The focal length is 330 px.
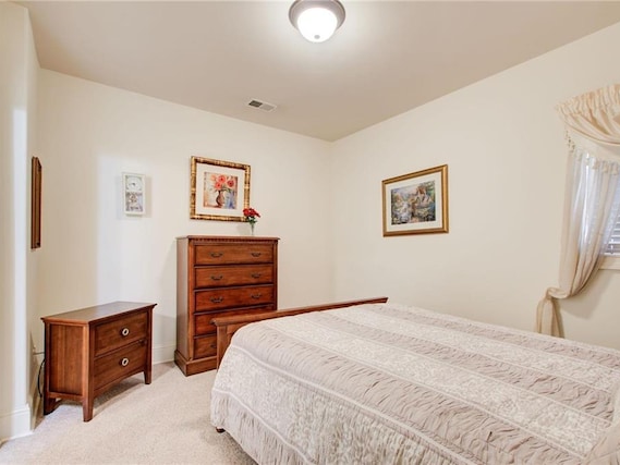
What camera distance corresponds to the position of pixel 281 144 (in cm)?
403

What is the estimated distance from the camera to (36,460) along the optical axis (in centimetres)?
169

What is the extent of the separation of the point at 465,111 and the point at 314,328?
2.39 meters

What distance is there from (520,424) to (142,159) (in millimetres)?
3320

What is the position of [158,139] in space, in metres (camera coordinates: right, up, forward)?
(-1.47, 0.90, 3.19)

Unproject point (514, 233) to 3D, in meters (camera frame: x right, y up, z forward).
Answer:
(1.62, -0.01, 2.58)

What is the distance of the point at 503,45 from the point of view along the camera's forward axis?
7.59 feet

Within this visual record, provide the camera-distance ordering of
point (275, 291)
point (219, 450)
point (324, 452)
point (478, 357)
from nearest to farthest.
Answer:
point (324, 452)
point (478, 357)
point (219, 450)
point (275, 291)

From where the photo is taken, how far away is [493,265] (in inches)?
107

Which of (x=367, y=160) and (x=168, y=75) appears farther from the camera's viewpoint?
(x=367, y=160)

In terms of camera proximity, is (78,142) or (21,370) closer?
(21,370)

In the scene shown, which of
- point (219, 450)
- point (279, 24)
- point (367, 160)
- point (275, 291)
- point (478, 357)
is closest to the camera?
point (478, 357)

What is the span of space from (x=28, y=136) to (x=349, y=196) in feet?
10.2

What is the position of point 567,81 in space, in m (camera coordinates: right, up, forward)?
(1.81, 1.07, 2.30)

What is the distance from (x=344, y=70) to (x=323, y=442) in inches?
100

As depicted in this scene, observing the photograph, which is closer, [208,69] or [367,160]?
[208,69]

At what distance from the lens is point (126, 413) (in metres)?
2.15

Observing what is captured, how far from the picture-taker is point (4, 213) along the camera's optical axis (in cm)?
188

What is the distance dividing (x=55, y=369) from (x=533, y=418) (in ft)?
8.50

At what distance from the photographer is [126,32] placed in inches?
86.5

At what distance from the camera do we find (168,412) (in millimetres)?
2169

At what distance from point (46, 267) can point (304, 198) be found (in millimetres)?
2685

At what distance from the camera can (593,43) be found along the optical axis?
219 cm
